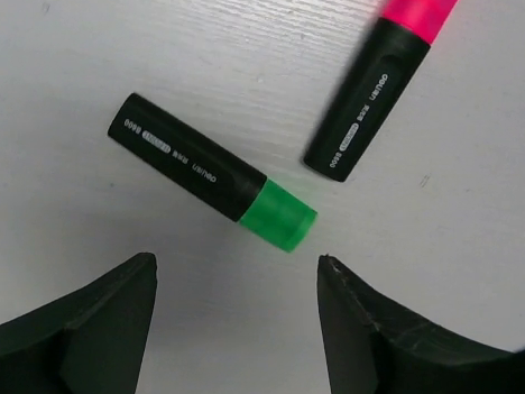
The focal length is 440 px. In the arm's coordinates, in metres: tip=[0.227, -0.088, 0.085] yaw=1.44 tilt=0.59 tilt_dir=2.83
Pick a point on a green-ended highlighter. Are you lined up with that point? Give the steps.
Green-ended highlighter: at (204, 173)
Spot straight below the gripper: (224, 210)
Gap right in the image ≈ -0.008 m
Gap up in the image ≈ 0.018 m
Image right, in the arm's axes = (cos(yaw), sin(yaw)) = (cos(1.44), sin(1.44)) = (0.130, 0.991)
Image up, in the arm's axes = (-sin(yaw), cos(yaw)) = (-0.991, 0.130)
Move = gap right · image right + gap up · image up = -0.008 · (0.130, 0.991) + 0.018 · (-0.991, 0.130) = (-0.019, -0.006) m
New position = tip + move = (0.227, -0.088) + (-0.019, -0.006) = (0.208, -0.094) m
Distance to move = √((-0.019)² + (-0.006)²) = 0.01992 m
Lined up (within 0.02 m)? 0.01992 < 0.02, so yes
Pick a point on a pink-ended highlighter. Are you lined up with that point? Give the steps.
Pink-ended highlighter: at (383, 69)
Spot straight below the gripper: (224, 210)
Gap right in the image ≈ 0.071 m
Gap up in the image ≈ 0.064 m
Image right, in the arm's axes = (cos(yaw), sin(yaw)) = (cos(1.44), sin(1.44)) = (0.130, 0.991)
Image up, in the arm's axes = (-sin(yaw), cos(yaw)) = (-0.991, 0.130)
Move = gap right · image right + gap up · image up = 0.071 · (0.130, 0.991) + 0.064 · (-0.991, 0.130) = (-0.054, 0.079) m
New position = tip + move = (0.227, -0.088) + (-0.054, 0.079) = (0.173, -0.009) m
Distance to move = √((-0.054)² + 0.079²) = 0.096 m
Lined up (within 0.02 m)? 0.096 ≥ 0.02, so no
